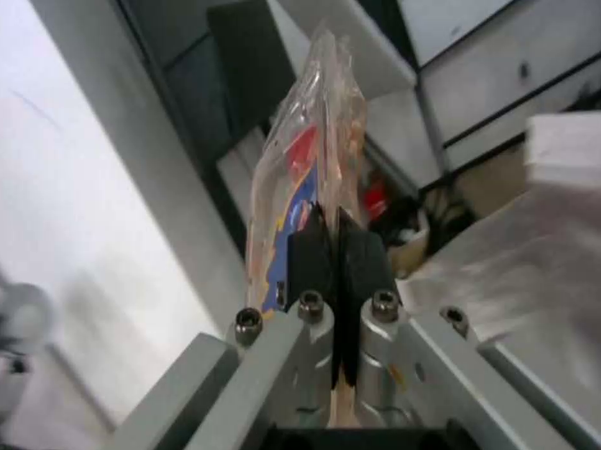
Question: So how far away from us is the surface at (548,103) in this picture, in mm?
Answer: 2578 mm, roughly.

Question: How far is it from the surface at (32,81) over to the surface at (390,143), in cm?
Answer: approx 266 cm

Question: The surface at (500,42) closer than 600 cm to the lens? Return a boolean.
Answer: True

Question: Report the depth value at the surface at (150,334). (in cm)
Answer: It's roughly 85 cm from the lens.

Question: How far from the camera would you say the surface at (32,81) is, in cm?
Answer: It's roughly 67 cm from the lens.

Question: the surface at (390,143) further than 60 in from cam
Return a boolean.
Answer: True

